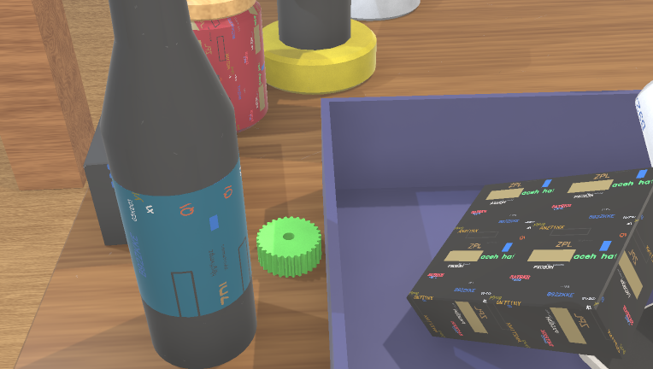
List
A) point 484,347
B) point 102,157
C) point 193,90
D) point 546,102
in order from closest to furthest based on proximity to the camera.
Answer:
point 193,90 → point 484,347 → point 102,157 → point 546,102

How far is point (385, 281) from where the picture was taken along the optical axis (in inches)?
15.77

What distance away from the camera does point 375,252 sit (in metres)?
0.423

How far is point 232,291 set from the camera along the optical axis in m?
0.332

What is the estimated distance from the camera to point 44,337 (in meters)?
0.370

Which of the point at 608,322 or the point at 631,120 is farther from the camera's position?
the point at 631,120

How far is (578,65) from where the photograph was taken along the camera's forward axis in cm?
65.5

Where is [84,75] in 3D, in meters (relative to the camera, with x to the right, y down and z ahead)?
(-0.965, -0.434, 2.605)

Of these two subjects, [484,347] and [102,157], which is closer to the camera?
[484,347]

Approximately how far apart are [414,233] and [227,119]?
19.1cm

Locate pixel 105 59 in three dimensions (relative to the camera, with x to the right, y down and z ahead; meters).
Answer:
(-0.921, -0.522, 2.731)

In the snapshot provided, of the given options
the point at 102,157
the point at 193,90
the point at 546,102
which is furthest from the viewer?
the point at 546,102

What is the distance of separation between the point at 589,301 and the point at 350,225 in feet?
0.640

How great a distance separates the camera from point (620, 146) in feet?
1.532

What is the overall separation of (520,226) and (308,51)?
318mm

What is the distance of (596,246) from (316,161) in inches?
10.08

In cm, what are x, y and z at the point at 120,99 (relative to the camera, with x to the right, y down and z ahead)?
(-8.5, -3.5, 27.0)

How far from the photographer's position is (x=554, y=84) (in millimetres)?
622

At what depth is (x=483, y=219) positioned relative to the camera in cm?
37.3

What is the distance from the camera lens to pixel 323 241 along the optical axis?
43.7 centimetres

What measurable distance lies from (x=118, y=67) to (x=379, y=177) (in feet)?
0.806

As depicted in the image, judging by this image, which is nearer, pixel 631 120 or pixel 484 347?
pixel 484 347

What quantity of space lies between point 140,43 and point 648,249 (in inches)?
9.55
